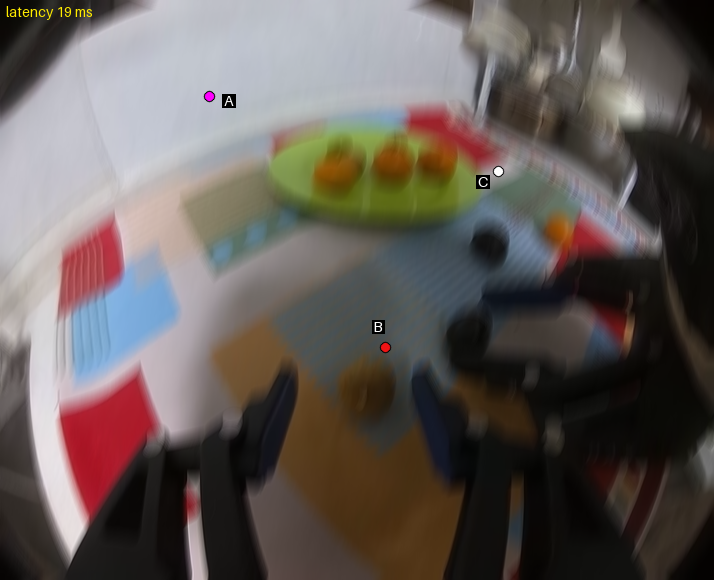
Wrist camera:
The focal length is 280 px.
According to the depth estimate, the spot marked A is 8.1 inches from the camera.
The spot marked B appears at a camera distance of 5.8 inches.
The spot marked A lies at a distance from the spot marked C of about 14.6 inches.
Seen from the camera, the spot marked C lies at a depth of 12.0 inches.
